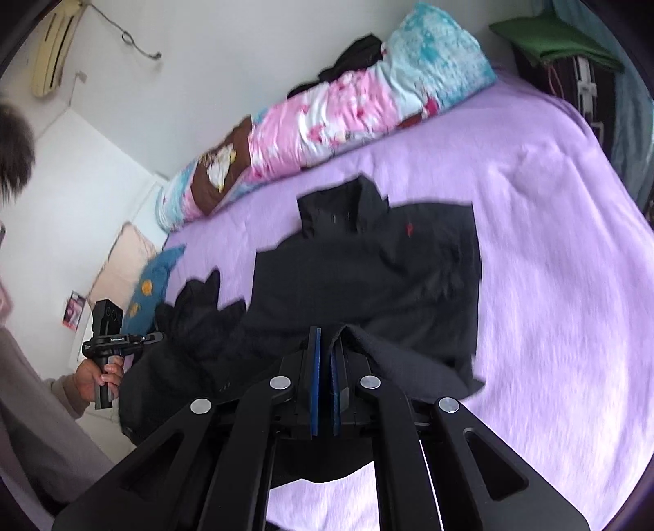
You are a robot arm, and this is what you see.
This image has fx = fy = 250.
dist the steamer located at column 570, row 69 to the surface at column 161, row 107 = no steamer in view
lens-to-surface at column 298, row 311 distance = 50 centimeters
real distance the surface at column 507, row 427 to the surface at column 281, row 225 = 73 centimeters
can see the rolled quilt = yes
